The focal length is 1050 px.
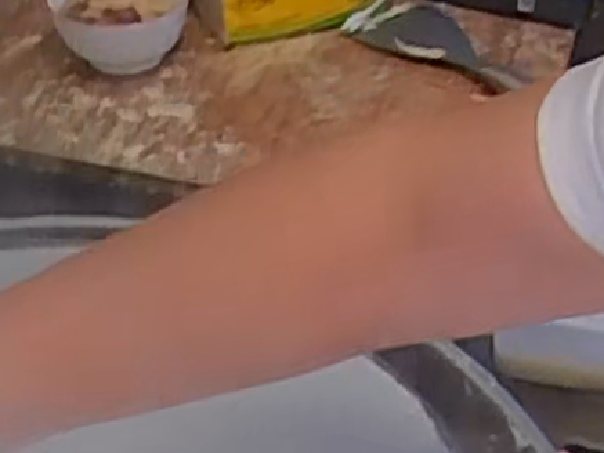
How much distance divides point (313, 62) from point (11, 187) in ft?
0.910

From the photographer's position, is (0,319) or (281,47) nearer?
(0,319)

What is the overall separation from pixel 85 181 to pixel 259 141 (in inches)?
5.45

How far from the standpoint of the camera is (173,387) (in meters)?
0.392

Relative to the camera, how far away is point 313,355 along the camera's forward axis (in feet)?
1.348

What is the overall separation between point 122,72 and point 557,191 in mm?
616

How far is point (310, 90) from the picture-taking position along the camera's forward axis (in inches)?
34.78

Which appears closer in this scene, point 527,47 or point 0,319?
point 0,319

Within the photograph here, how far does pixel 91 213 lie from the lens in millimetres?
808

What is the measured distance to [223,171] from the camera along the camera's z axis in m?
0.810

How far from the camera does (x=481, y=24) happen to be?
0.959m

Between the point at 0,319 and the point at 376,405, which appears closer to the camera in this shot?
the point at 0,319

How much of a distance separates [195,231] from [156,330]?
0.125ft

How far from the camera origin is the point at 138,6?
91.2cm

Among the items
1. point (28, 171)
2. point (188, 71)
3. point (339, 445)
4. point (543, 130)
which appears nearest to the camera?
point (543, 130)

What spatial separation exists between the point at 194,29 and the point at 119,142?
17.7 cm

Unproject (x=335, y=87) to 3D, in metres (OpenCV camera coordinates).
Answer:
(0.028, -0.117, 0.885)

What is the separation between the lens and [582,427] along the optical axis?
3.058 ft

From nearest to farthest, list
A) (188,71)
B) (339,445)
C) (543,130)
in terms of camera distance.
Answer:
(543,130) → (339,445) → (188,71)

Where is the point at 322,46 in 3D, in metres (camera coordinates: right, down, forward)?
(0.018, -0.159, 0.928)

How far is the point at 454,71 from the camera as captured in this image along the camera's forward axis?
89.0 cm

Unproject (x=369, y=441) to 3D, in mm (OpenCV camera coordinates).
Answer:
(38, 121, 588)

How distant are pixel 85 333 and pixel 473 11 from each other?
0.685 meters
